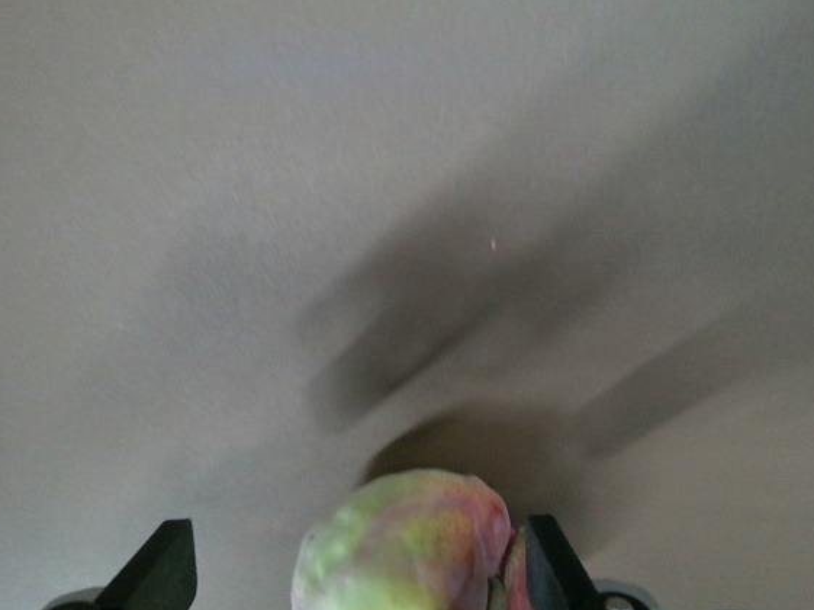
- teleop check: sideways distance from claw to the lumpy fruit seen at (402, 574)? Roughly is fine. Say it as you would aloud.
- Right one centimetre
